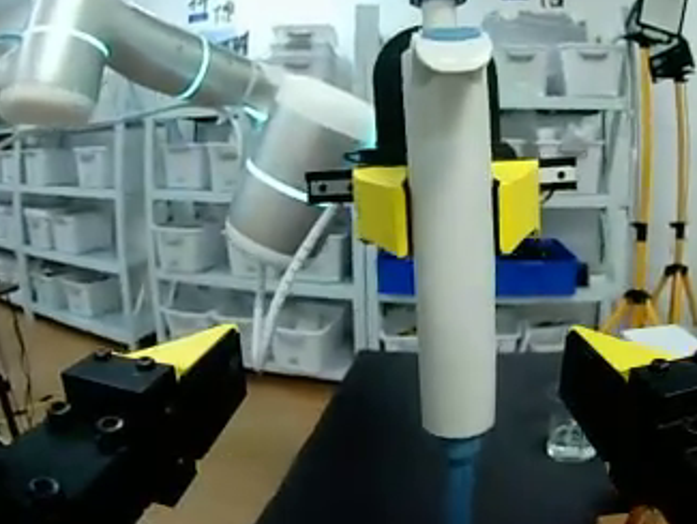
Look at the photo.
Depth-wise, the point at x=166, y=331 exceeds the point at x=288, y=153 by six feet.
Depth-wise, the point at x=108, y=215 exceeds the point at x=586, y=200 by four feet.
The estimated depth of the point at x=191, y=228 from the camera is seven feet.
From the lens, the point at x=342, y=252 is about seven feet away.
The point at x=513, y=44 lies at roughly seven feet from the camera.
The point at x=342, y=252 and the pipette @ x=455, y=273 sit about six feet from each other.
